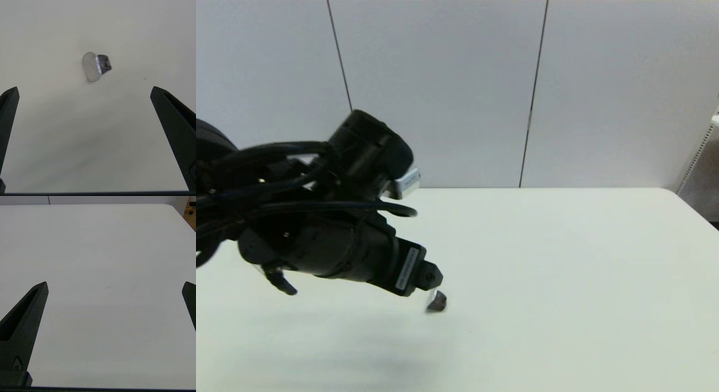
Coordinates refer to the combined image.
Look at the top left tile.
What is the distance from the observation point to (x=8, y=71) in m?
0.212

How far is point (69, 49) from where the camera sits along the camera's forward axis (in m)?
0.225

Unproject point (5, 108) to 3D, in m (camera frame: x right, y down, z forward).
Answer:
(-0.050, 0.006, 0.090)

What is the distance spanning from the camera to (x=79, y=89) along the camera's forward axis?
23.0 centimetres

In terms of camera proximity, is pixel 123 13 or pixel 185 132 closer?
pixel 185 132

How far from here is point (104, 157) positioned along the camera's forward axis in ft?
0.796

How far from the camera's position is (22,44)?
21.4 cm

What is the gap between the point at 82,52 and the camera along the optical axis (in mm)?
228

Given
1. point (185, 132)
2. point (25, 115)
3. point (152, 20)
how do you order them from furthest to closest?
point (152, 20) > point (25, 115) > point (185, 132)

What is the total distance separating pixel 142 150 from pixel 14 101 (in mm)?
198

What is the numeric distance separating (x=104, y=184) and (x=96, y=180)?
0.014 metres

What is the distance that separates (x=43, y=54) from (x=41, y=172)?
0.158 metres

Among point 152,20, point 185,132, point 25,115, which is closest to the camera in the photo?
point 185,132

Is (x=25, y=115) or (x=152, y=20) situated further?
(x=152, y=20)

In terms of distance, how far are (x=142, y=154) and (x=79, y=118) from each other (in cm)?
10.2

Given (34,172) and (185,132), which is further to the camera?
(34,172)

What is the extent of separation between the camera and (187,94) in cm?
25.8

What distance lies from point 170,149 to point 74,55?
0.607 ft

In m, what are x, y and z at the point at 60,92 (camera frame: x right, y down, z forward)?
(-0.050, -0.007, 0.226)

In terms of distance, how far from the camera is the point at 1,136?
0.083 meters

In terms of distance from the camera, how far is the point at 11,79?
0.214m

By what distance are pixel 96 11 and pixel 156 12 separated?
0.079m

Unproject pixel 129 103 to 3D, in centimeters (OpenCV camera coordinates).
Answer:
(4.0, 0.8, 24.3)
